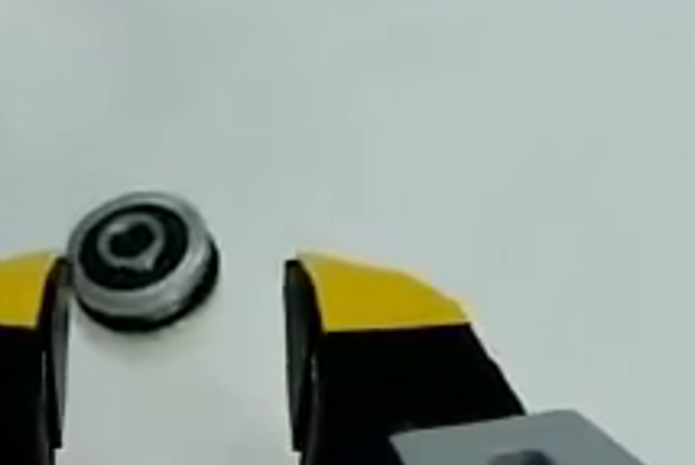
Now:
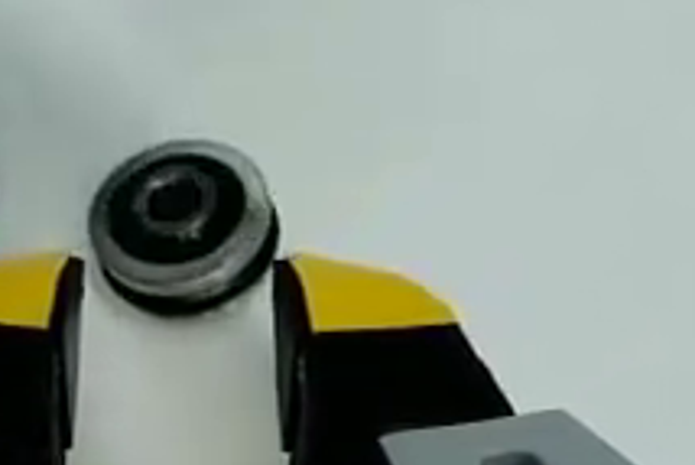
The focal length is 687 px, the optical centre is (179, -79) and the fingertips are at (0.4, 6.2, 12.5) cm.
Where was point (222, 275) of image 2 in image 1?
[173, 298]
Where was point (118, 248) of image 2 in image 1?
[87, 278]
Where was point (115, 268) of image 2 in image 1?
[85, 293]
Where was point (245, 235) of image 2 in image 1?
[189, 270]
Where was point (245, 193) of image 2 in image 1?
[189, 236]
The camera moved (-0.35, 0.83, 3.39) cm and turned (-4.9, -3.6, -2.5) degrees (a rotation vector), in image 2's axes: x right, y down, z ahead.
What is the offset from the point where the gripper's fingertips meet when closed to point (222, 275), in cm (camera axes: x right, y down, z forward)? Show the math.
Same point in image 1: (173, 298)
Lens distortion: too large to triangulate
Estimated depth ≈ 13.0 cm
Right of the camera ≈ 0.9 cm
Down from the camera ≈ 7.4 cm
Offset = (right, down, depth) − fingertips = (0.9, 7.4, 13.0) − (0.4, 6.2, 12.5) = (0.5, 1.2, 0.5) cm
Between the fingers? maybe
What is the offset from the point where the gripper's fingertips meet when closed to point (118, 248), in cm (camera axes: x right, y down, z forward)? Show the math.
Same point in image 1: (87, 278)
Lens distortion: too large to triangulate
Estimated depth ≈ 13.8 cm
Right of the camera ≈ -1.3 cm
Down from the camera ≈ 7.1 cm
Offset = (right, down, depth) − fingertips = (-1.3, 7.1, 13.8) − (0.4, 6.2, 12.5) = (-1.7, 0.9, 1.3) cm
Between the fingers? maybe
